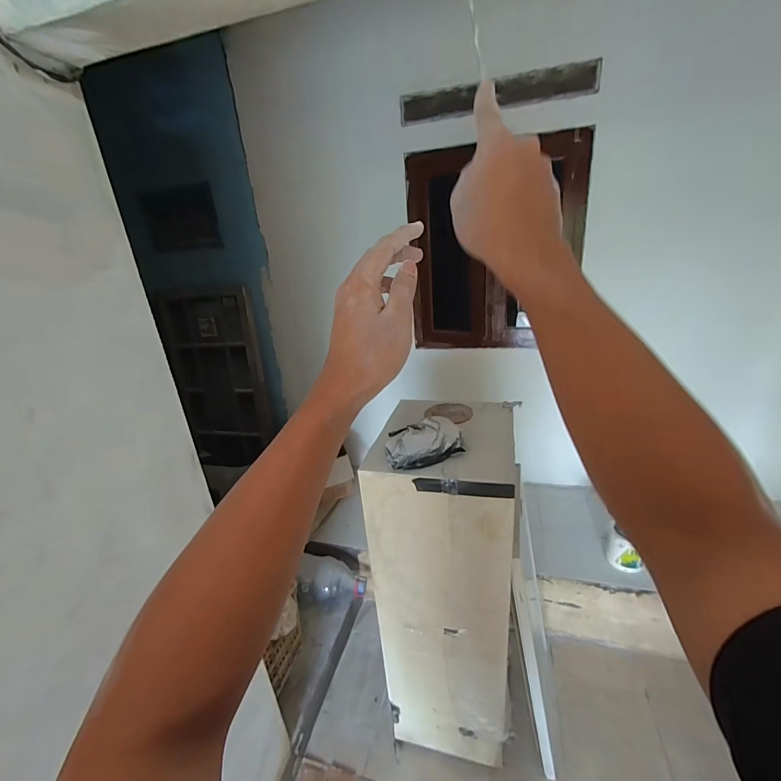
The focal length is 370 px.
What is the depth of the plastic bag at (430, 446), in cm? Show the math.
Opposite edges: (386, 459), (459, 429)
Real span ≈ 23.7 cm
Span in the image = √((459 - 386)² + (459 - 429)²) = 79 px
Distance from the camera = focal length × real span / span in the image = 370 × 23.7 / 79 = 111.0 cm
